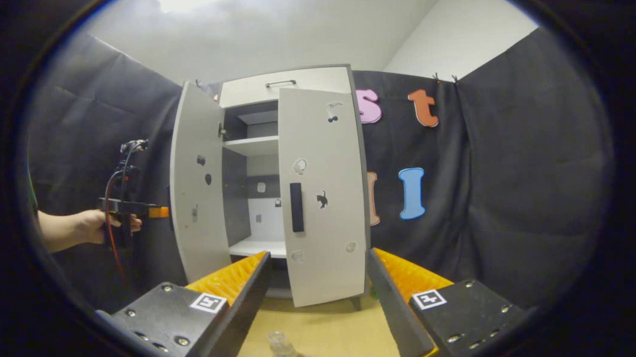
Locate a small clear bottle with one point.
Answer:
(283, 348)

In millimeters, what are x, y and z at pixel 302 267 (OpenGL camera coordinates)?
(-46, -300, -515)

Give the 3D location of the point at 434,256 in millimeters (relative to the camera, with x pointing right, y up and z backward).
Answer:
(714, -547, -939)

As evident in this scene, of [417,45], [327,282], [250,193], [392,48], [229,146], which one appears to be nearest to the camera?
[327,282]

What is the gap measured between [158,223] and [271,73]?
0.929 m

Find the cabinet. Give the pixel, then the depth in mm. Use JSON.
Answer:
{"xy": [286, 82], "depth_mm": 622}

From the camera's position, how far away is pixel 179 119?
1.208 feet

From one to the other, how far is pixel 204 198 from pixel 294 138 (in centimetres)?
32.6

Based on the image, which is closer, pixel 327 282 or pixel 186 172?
pixel 186 172

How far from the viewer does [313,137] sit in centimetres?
56.2

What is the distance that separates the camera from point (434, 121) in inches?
38.50

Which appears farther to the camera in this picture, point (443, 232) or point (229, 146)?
point (443, 232)

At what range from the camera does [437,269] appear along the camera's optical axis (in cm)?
93.0

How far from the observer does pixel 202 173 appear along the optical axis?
477 mm

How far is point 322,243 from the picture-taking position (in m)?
0.550

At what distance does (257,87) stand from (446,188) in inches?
44.49

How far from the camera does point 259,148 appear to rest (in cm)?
75.3

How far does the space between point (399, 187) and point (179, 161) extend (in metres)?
0.978

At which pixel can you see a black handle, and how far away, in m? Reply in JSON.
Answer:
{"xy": [296, 206], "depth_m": 0.519}

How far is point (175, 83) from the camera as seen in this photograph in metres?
0.725
